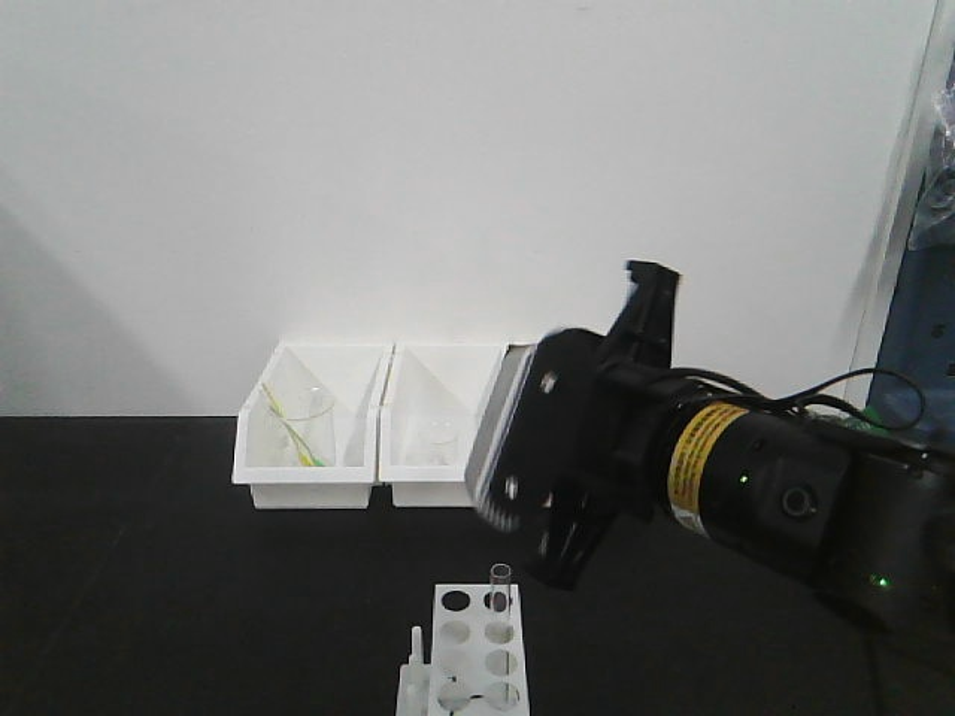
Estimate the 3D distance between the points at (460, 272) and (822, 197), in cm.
46.5
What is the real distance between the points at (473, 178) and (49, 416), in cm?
67.7
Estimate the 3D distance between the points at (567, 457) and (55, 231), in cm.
87.8
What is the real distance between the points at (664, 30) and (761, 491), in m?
0.725
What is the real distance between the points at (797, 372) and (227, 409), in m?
0.798
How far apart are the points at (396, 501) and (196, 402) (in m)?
0.373
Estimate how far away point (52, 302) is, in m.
0.966
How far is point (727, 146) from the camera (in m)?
0.894
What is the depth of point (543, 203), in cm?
91.6
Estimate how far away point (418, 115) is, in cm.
87.1
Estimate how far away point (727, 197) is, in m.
0.921
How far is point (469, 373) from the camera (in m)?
0.997
